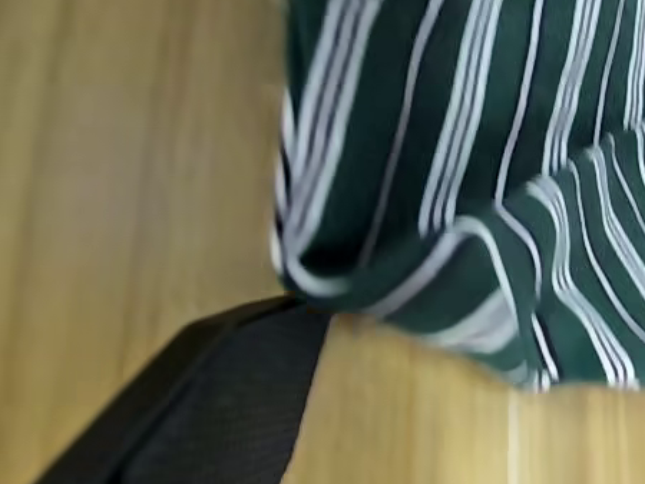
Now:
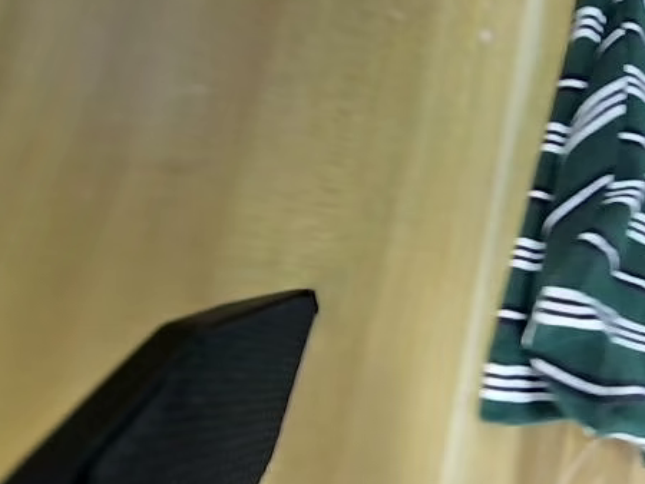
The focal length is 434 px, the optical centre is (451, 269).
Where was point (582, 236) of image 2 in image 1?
moved
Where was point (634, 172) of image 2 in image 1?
moved
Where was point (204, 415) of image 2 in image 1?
on the gripper
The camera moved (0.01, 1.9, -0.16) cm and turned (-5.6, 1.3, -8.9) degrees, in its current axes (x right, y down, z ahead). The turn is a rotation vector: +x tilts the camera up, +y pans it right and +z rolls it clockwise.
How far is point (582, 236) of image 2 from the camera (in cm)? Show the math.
In image 1: it moved, so can't triangulate
Estimated depth ≈ 16.6 cm
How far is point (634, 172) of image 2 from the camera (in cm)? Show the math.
In image 1: it moved, so can't triangulate
Estimated depth ≈ 17.5 cm
